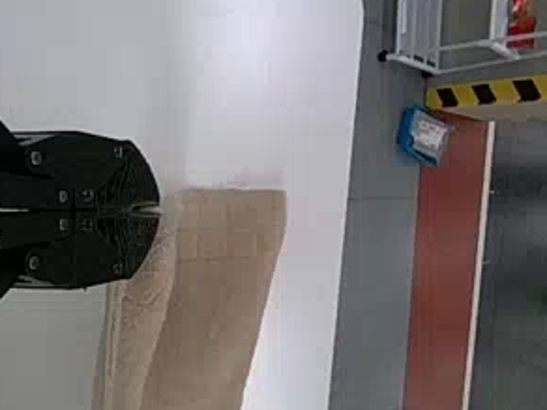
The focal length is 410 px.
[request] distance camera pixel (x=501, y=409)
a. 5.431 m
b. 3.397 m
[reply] b. 3.397 m
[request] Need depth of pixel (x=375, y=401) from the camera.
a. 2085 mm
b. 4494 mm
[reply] a. 2085 mm
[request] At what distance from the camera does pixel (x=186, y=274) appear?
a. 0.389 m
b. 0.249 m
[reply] a. 0.389 m
